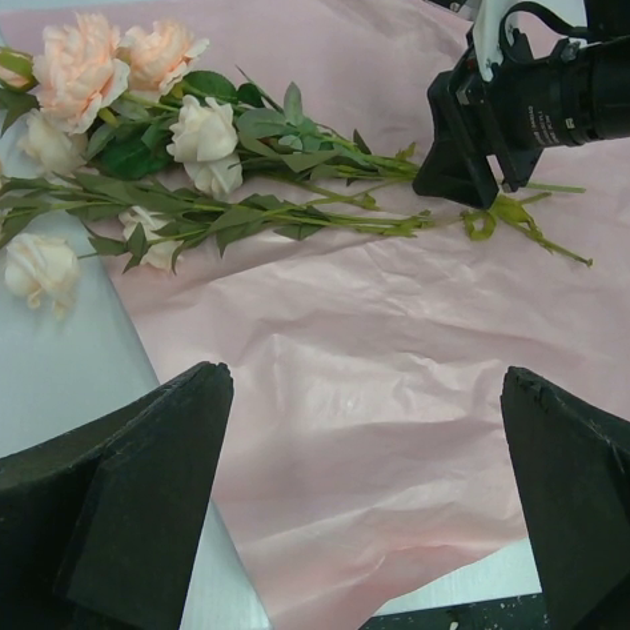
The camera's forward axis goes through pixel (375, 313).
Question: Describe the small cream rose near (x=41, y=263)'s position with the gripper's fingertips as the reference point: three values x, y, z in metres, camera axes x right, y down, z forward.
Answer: [-0.178, -0.045, 0.132]

